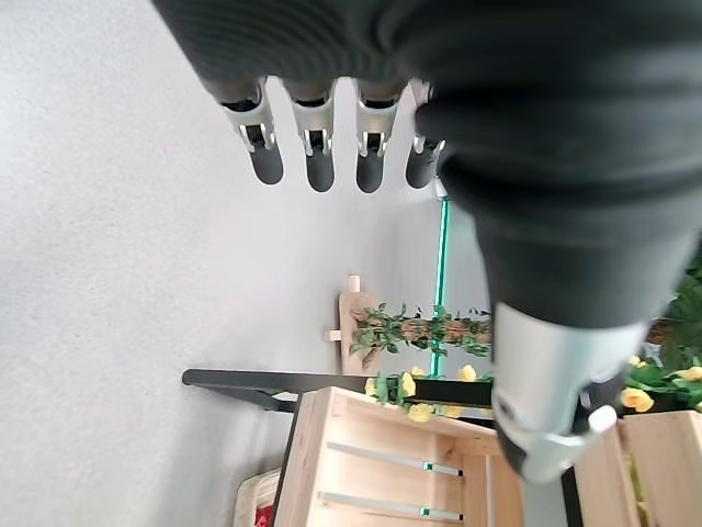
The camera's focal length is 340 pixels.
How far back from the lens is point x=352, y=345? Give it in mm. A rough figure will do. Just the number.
1317
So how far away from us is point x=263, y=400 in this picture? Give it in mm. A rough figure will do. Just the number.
899
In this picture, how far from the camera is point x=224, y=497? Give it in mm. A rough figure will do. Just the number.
818
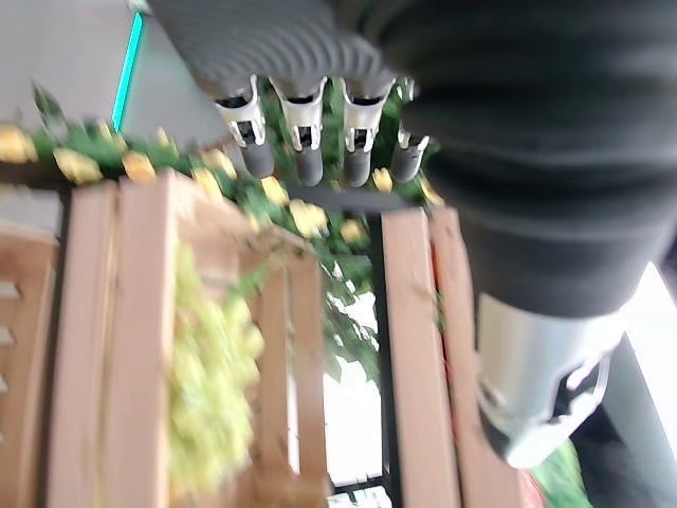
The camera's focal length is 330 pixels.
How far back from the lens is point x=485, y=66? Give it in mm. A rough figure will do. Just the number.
50
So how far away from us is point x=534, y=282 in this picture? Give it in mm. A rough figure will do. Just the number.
64
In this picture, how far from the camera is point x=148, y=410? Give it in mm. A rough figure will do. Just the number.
220
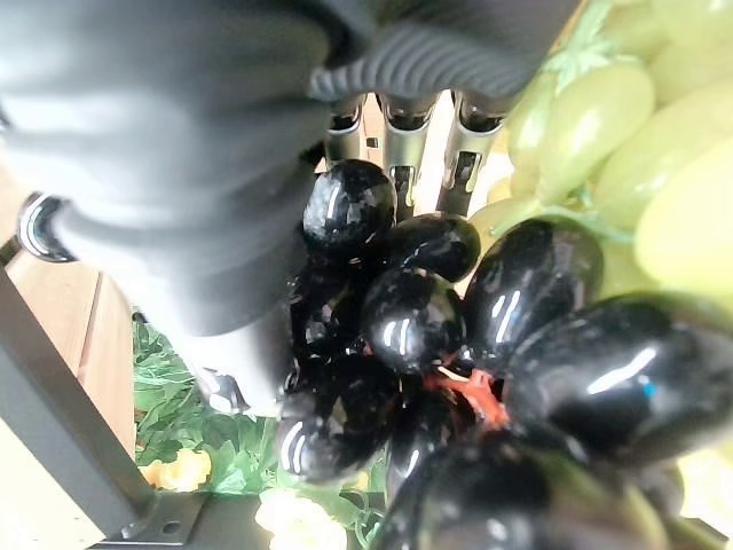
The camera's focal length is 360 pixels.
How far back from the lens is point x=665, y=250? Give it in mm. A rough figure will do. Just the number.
70
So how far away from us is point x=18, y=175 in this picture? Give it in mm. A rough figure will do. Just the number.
50
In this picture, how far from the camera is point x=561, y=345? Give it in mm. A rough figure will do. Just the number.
65
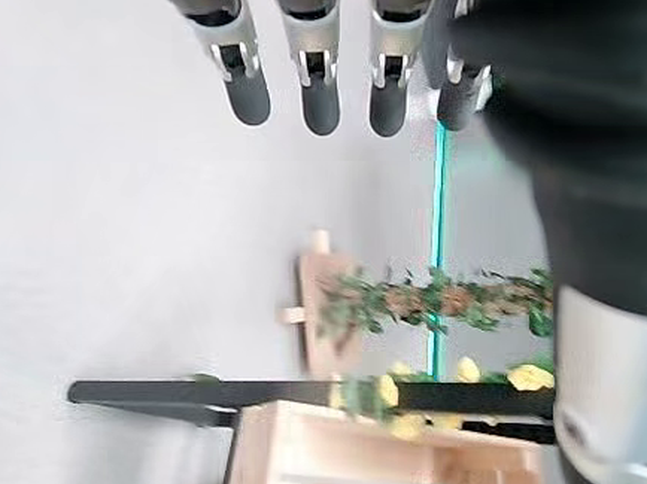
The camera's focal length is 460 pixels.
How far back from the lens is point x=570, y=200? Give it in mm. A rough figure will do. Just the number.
61
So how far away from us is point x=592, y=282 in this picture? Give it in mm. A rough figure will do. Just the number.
65
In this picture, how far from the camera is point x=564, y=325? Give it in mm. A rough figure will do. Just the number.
76
